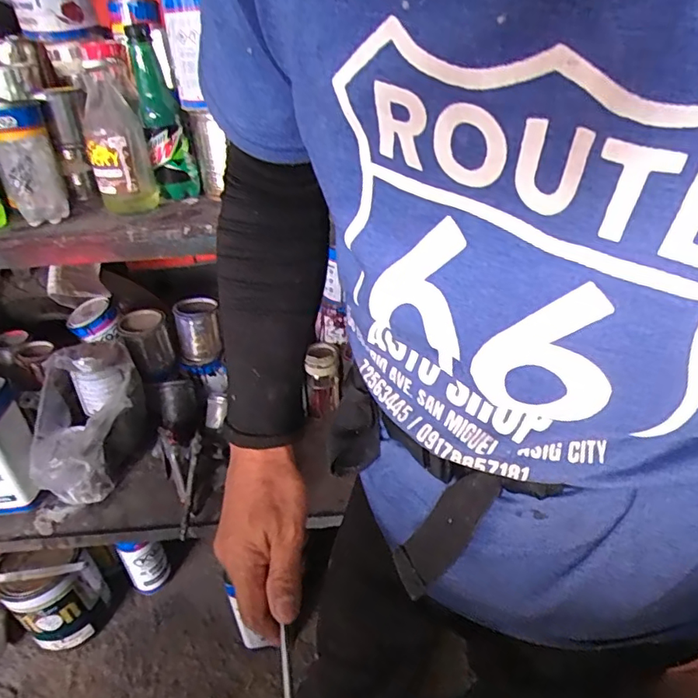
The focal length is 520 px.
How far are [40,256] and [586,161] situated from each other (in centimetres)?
62.6

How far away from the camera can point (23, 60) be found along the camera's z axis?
0.79 m

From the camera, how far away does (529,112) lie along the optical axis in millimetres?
158

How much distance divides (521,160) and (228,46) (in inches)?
7.87

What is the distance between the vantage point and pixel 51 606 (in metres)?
1.03

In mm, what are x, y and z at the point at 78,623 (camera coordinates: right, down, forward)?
(-564, 573, 1087)

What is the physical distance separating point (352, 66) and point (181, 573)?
129.2 centimetres

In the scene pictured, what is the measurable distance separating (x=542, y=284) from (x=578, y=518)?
6.83 inches

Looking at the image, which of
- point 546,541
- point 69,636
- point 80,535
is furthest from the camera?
point 69,636

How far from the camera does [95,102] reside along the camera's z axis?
615 mm

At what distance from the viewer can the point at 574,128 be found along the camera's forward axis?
0.501 ft

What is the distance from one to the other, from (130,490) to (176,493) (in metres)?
0.09

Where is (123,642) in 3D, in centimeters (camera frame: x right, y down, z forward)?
(-48.4, 62.9, 111.8)

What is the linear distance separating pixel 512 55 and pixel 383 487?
0.28 m

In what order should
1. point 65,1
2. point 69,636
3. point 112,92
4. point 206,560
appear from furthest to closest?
point 206,560 > point 69,636 > point 65,1 > point 112,92

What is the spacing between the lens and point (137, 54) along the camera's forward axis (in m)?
0.63

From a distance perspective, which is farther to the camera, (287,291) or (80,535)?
(80,535)

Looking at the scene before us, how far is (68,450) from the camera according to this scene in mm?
994

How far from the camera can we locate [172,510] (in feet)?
3.31

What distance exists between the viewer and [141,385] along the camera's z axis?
108.1 cm

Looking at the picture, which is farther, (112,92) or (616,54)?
(112,92)

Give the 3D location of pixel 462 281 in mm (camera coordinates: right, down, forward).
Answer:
(44, -26, 202)
